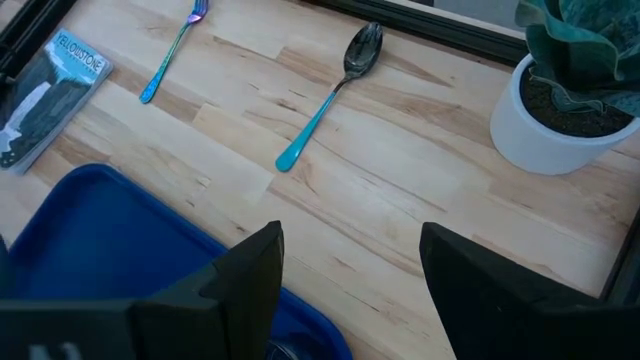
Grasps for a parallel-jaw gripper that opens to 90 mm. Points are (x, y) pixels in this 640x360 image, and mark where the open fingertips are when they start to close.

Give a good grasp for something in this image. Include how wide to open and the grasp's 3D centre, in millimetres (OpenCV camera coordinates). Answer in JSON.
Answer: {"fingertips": [[342, 50], [386, 61]], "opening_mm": 59, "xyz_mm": [47, -155, 395]}

